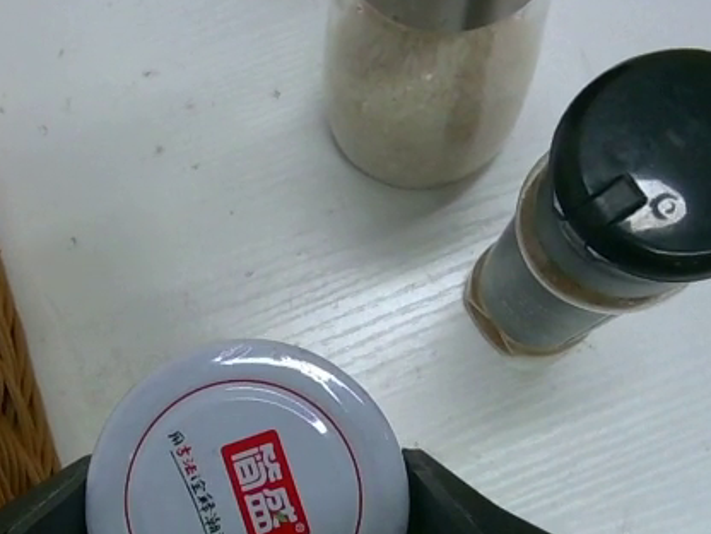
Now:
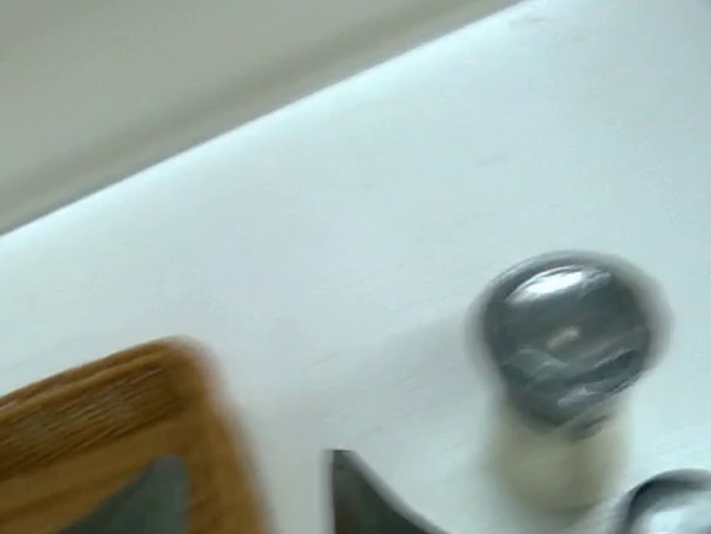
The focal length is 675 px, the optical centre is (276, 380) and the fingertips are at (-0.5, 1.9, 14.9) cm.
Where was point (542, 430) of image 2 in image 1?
[423, 10]
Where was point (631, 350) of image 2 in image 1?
out of view
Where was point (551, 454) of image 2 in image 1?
[432, 68]
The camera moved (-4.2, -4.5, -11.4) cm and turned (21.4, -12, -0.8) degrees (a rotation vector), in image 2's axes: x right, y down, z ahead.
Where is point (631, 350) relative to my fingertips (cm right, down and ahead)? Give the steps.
Same point in image 1: out of view, so can't triangulate
Depth by eye ≈ 22.9 cm
Right of the camera ≈ 12.2 cm
Down from the camera ≈ -1.0 cm
From the fingertips = (right, down, depth) - fingertips = (12.2, -1.0, 22.9) - (-0.5, 1.9, 14.9) = (12.7, -2.9, 8.0) cm
Is that point where the fingertips would close? no
